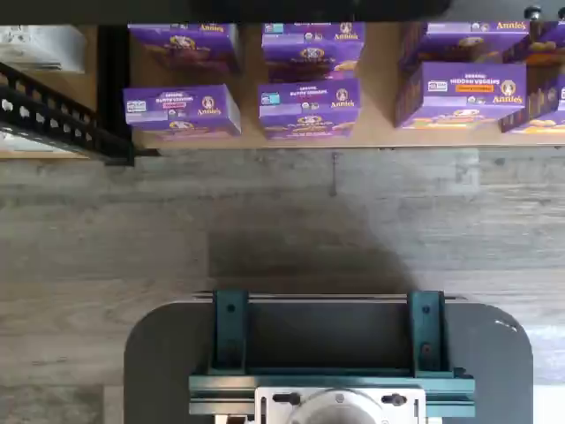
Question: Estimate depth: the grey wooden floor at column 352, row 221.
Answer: 0.986 metres

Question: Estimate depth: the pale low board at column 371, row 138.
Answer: 0.913 metres

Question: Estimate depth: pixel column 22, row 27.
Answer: 0.735 metres

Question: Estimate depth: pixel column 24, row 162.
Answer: 1.009 metres

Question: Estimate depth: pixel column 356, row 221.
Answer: 0.985 metres

